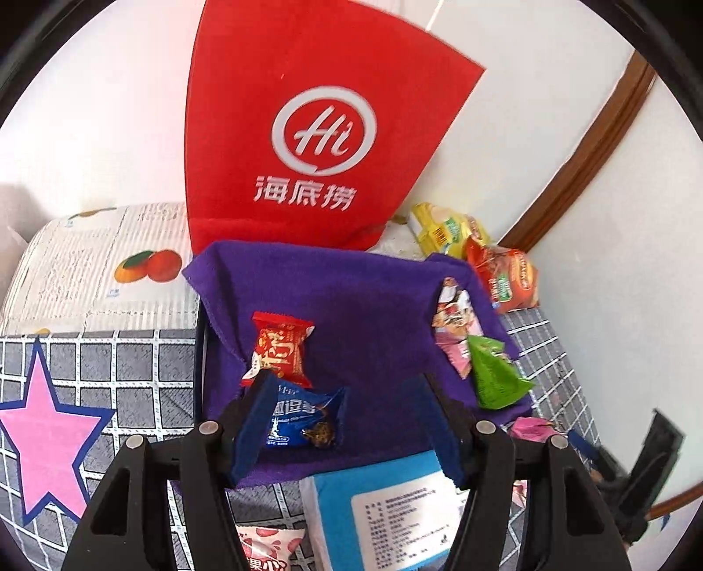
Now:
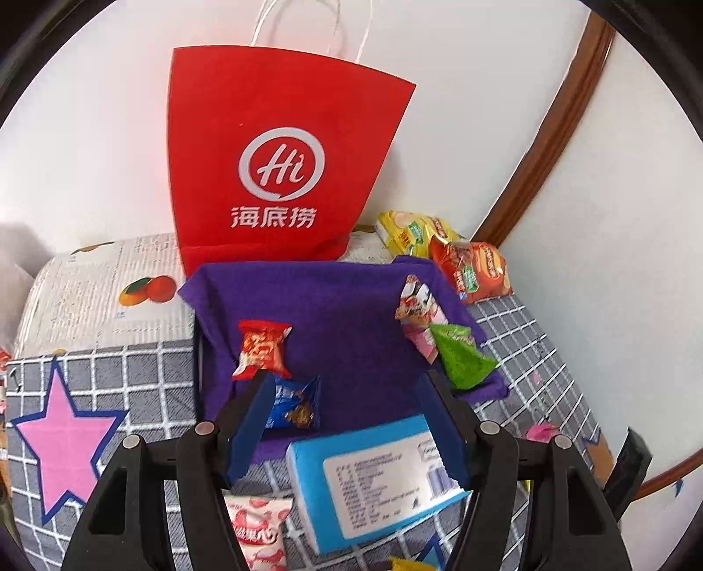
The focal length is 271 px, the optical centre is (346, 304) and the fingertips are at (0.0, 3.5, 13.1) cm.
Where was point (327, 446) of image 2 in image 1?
[357, 478]
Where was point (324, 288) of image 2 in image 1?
[354, 282]
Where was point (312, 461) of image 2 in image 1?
[338, 495]
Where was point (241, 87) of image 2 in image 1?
[289, 33]
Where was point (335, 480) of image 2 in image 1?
[364, 518]
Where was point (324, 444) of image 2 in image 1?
[354, 476]
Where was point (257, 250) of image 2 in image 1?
[280, 230]
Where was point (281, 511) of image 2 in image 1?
[291, 541]
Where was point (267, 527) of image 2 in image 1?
[275, 558]
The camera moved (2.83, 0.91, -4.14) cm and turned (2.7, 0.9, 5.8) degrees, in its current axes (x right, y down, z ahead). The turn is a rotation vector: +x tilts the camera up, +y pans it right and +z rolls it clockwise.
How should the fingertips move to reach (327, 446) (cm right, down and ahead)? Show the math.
Match in image 1: (357, 478)
Lens distortion: too large to triangulate
Estimated depth ~ 17.2 cm
Right of the camera ~ -1.4 cm
Down from the camera ~ 10.0 cm
From the fingertips = (right, down, depth) - fingertips = (-1.4, 10.0, 17.2) - (0.0, 3.5, 13.1) = (-1.4, 6.5, 4.1) cm
If I closed now, would that point be between the fingertips? no
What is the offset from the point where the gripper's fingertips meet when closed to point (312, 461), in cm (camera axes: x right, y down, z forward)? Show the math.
Match in image 1: (338, 495)
Lens distortion: too large to triangulate
Estimated depth ~ 16.1 cm
Right of the camera ~ -2.3 cm
Down from the camera ~ 10.7 cm
From the fingertips = (right, down, depth) - fingertips = (-2.3, 10.7, 16.1) - (0.0, 3.5, 13.1) = (-2.3, 7.2, 3.0) cm
If I closed now, would that point be between the fingertips? no
